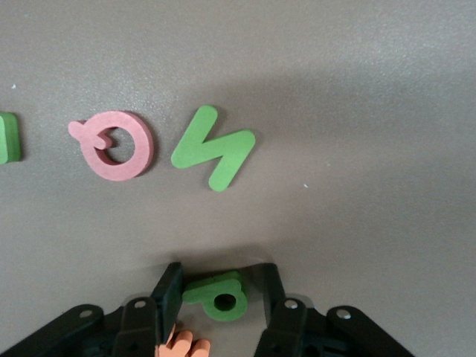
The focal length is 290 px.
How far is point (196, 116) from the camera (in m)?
0.128
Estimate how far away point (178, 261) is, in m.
0.154
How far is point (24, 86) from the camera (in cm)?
13.3
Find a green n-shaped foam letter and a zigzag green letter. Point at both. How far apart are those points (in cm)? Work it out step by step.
Green n-shaped foam letter: pixel (10, 149), depth ≈ 13.5 cm
Zigzag green letter: pixel (233, 146), depth ≈ 13.1 cm
Offset in the image plane ≈ 10.6 cm
Depth offset = 13.5 - 13.1 = 0.4 cm
Straight-line distance = √(offset in the image plane² + depth offset²) = √(10.6² + 0.4²) = 10.6 cm
